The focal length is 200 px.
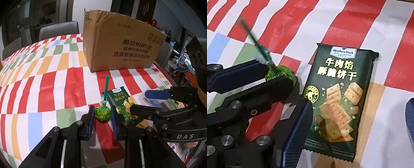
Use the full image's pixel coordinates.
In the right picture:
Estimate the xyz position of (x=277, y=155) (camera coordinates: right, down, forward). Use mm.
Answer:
(-15, 30, 80)

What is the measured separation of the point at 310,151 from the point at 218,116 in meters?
0.07

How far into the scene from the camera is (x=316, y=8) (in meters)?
0.20

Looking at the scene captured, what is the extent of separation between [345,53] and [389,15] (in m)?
0.06

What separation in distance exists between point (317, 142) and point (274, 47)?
10.5cm

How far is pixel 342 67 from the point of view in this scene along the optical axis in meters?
0.15

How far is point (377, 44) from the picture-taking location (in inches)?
6.17

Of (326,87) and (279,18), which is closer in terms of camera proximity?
(326,87)

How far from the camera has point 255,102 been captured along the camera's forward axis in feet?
0.42

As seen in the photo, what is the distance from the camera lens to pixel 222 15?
0.27 metres

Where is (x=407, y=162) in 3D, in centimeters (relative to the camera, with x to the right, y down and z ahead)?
(6.1, 5.6, 11.5)

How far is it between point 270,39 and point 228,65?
60 millimetres

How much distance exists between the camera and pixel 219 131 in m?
0.11

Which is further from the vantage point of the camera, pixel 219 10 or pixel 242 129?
pixel 219 10

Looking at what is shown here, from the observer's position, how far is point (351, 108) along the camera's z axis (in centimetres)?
13.6

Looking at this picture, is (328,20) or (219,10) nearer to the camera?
(328,20)

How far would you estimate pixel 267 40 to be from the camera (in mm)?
207

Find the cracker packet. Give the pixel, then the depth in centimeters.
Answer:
(339, 100), 14.1 centimeters
